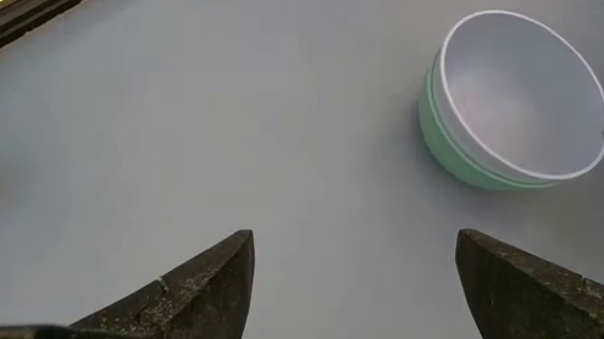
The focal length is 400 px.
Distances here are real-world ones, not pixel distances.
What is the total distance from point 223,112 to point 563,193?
34.1 centimetres

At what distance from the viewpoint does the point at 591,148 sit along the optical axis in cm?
30.4

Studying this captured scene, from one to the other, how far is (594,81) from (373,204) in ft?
0.691

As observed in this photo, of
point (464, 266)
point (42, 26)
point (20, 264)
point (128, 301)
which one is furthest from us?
point (42, 26)

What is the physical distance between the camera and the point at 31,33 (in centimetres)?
35.1

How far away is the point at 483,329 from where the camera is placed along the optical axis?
3.51 inches

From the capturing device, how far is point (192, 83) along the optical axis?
0.358 meters

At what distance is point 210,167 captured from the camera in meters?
0.335

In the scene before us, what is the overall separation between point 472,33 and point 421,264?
20.4 cm

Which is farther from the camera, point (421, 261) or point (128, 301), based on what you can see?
point (421, 261)

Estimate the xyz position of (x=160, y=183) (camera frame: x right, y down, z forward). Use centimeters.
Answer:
(-11.4, 1.2, 32.4)

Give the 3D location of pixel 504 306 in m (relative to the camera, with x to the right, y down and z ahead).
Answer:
(0.043, 0.029, 0.080)

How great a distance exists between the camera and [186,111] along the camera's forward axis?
1.142ft

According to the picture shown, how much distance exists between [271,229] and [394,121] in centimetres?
15.9

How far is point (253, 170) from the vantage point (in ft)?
1.115

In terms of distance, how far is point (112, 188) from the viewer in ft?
1.039

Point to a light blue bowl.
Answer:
[513, 95]

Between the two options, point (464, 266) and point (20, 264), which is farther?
point (20, 264)
